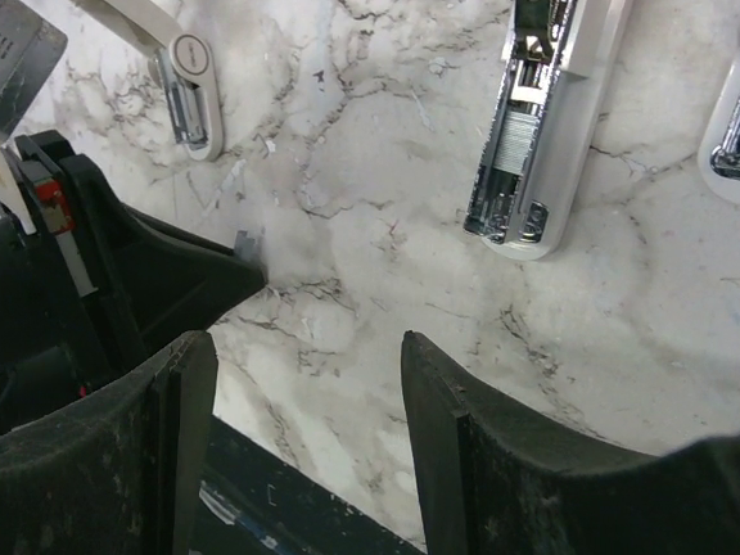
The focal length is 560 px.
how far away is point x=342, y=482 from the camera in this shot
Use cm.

29.0 cm

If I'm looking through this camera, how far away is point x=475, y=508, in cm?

7.4 cm

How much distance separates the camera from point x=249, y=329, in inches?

12.5 in

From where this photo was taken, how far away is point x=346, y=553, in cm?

29.8 cm

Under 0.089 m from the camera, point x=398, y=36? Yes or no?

no

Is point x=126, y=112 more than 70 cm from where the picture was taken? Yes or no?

no

